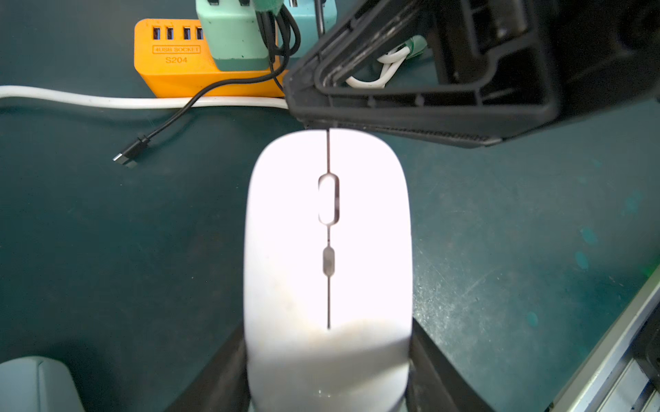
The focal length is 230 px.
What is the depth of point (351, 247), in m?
0.076
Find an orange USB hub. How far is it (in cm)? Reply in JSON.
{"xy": [175, 71], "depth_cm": 17.3}
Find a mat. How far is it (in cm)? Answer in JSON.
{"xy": [107, 249], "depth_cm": 16.5}
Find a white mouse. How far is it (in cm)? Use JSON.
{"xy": [368, 232], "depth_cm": 7.7}
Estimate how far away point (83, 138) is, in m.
0.179
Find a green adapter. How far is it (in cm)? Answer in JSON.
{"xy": [232, 39], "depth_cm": 15.6}
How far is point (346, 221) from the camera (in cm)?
7.7
